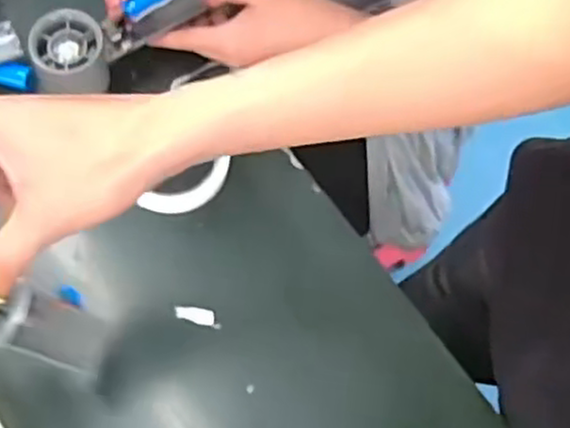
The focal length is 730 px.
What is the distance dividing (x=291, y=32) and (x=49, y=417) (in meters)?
0.342

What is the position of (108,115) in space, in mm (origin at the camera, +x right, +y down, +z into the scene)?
(-75, -42, 310)

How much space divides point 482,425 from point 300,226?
0.197 meters

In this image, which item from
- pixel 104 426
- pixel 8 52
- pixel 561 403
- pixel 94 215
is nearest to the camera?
pixel 94 215

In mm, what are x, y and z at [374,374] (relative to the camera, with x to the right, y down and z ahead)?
(66, 119, 541)

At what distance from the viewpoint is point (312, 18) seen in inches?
22.53

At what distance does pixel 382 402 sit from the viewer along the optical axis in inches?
21.06

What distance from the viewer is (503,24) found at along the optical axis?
13.05 inches

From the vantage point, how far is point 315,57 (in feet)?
1.081

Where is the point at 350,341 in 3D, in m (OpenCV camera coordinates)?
(0.049, 0.096, 0.548)

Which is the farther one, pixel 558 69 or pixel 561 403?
pixel 561 403

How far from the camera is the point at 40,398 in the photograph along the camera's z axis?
1.676 ft

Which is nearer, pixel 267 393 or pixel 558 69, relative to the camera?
pixel 558 69

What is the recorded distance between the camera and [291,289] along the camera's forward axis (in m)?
0.554

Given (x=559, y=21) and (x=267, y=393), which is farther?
(x=267, y=393)

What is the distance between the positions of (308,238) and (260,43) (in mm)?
157

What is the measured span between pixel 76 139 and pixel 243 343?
10.87 inches

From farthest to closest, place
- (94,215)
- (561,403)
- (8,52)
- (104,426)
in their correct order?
(8,52)
(104,426)
(561,403)
(94,215)

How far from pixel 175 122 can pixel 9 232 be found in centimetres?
8.6

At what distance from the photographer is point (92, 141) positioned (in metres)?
0.308

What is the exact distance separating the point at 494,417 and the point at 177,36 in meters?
0.386

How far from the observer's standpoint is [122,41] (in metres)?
0.596

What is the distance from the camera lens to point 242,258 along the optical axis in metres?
0.554
